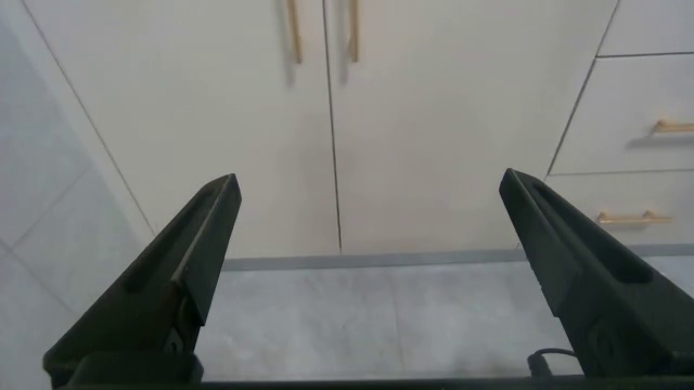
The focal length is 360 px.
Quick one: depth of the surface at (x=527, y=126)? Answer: 59.3 centimetres
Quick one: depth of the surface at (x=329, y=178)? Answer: 64.6 centimetres
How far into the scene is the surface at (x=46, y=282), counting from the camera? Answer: 51.0 centimetres
